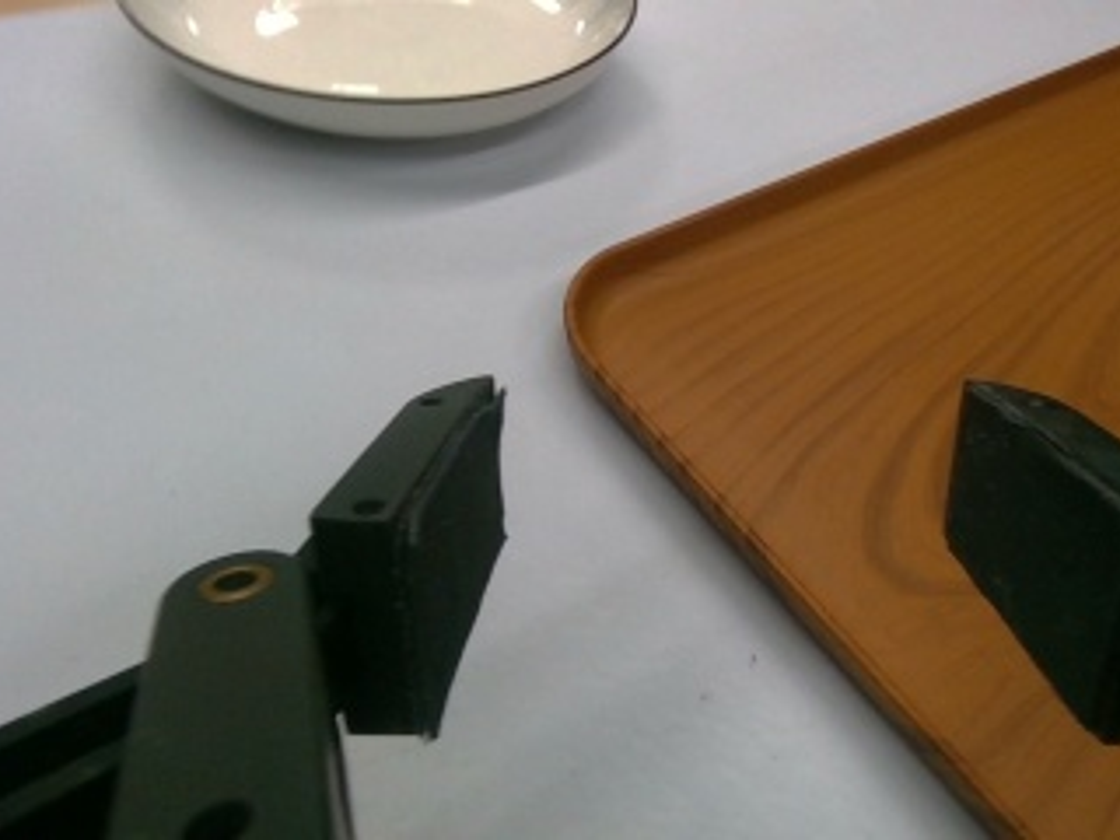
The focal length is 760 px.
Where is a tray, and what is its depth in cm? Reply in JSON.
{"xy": [1107, 243], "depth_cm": 28.5}
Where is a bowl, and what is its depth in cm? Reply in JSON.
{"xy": [365, 68], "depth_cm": 28.7}
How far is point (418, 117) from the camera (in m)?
0.233
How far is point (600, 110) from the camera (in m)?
0.294
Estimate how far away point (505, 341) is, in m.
0.215
